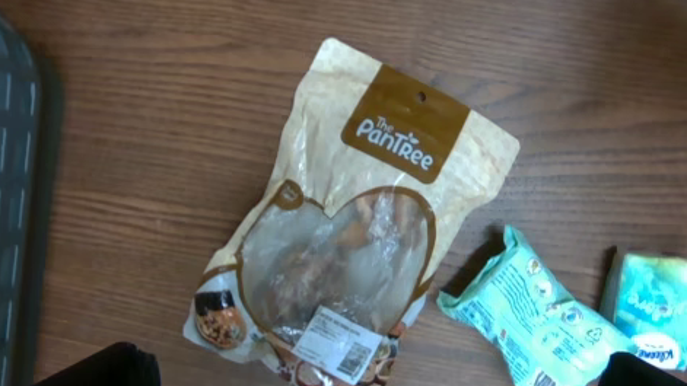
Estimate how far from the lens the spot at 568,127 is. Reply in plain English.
It's 12.8 in away.
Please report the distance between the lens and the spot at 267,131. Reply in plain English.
Roughly 13.6 in from the viewpoint.
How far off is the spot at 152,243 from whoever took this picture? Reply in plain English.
Roughly 14.0 in from the viewpoint.
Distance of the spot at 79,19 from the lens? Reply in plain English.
14.2 in.
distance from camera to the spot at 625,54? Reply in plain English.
Roughly 12.7 in from the viewpoint.
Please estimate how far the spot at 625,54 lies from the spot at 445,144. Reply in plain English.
Straight line: 5.8 in.
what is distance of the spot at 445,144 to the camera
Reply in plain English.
Its depth is about 12.2 in.
